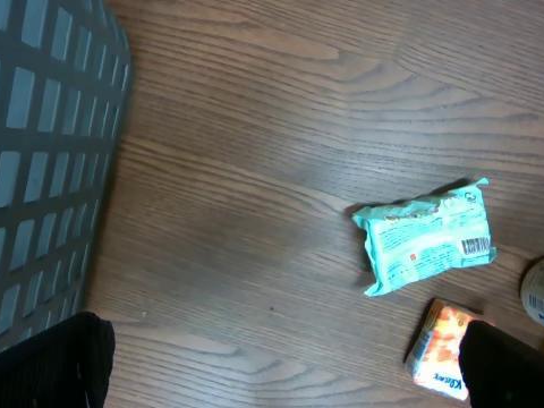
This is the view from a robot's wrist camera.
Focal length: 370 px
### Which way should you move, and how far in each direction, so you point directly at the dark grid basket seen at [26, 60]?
111 millimeters left / 59 millimeters up.

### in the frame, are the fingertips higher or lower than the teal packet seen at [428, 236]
Lower.

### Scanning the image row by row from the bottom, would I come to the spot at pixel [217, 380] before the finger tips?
Yes.

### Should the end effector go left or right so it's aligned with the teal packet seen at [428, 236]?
Right.

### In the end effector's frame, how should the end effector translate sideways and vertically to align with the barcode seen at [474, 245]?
163 millimeters right / 99 millimeters down.

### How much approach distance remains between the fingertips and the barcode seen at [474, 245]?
199 millimeters.

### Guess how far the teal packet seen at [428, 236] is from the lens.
311 millimeters.

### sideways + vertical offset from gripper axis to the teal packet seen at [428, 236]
121 millimeters right / 88 millimeters down.

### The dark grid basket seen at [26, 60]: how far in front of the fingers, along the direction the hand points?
97 millimeters.

